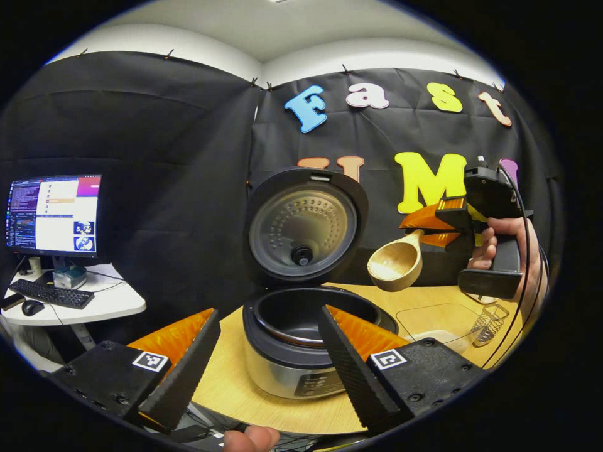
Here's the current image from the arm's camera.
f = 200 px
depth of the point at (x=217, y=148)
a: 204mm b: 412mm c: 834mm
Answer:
c
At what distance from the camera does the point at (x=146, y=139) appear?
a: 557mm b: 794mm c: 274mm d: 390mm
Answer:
a
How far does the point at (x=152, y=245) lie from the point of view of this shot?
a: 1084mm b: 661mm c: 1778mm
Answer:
b
